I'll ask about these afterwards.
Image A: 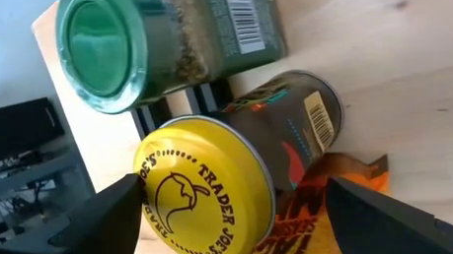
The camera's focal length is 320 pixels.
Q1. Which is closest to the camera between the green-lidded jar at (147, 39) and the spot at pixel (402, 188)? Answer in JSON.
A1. {"value": "green-lidded jar at (147, 39)"}

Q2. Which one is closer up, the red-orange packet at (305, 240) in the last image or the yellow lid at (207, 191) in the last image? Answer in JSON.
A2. {"value": "yellow lid"}

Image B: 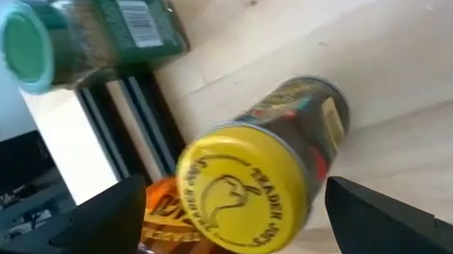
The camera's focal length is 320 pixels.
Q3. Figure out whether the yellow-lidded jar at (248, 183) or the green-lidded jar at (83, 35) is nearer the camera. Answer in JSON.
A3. {"value": "yellow-lidded jar"}

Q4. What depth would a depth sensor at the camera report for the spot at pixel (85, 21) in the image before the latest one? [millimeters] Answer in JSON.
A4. {"value_mm": 93}

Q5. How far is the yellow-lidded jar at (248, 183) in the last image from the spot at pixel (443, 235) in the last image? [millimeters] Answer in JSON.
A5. {"value_mm": 49}

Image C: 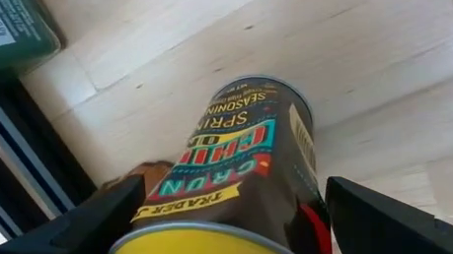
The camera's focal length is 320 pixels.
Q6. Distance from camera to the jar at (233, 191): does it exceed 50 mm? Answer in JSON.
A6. {"value": true}

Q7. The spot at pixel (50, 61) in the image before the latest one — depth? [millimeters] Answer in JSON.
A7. {"value_mm": 138}

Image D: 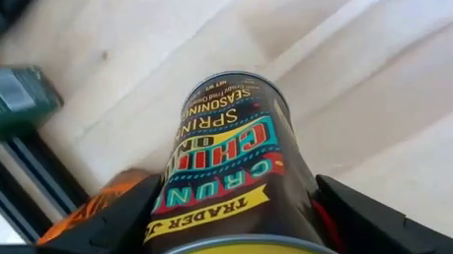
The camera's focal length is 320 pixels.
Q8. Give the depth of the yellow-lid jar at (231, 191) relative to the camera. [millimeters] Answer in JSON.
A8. {"value_mm": 71}

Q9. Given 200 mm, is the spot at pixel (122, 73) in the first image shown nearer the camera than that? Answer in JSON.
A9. {"value": true}

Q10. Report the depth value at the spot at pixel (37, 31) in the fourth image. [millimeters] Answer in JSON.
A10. {"value_mm": 236}

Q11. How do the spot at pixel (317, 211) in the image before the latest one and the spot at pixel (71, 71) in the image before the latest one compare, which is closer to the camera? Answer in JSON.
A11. {"value": "spot at pixel (317, 211) in the image before the latest one"}

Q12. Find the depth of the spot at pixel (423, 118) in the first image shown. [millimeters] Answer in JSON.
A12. {"value_mm": 155}

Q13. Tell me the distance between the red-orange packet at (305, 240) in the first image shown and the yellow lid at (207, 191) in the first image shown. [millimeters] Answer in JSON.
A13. {"value_mm": 56}

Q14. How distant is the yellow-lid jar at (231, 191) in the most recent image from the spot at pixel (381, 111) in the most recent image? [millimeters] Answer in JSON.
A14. {"value_mm": 178}

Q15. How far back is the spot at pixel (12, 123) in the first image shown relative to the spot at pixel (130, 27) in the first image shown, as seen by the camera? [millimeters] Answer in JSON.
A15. {"value_mm": 1475}

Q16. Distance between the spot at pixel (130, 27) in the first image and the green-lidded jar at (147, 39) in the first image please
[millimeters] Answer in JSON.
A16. {"value_mm": 6}

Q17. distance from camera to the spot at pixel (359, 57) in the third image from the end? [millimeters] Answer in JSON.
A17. {"value_mm": 178}

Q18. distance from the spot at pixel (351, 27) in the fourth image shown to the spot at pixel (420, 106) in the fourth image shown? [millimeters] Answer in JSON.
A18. {"value_mm": 67}

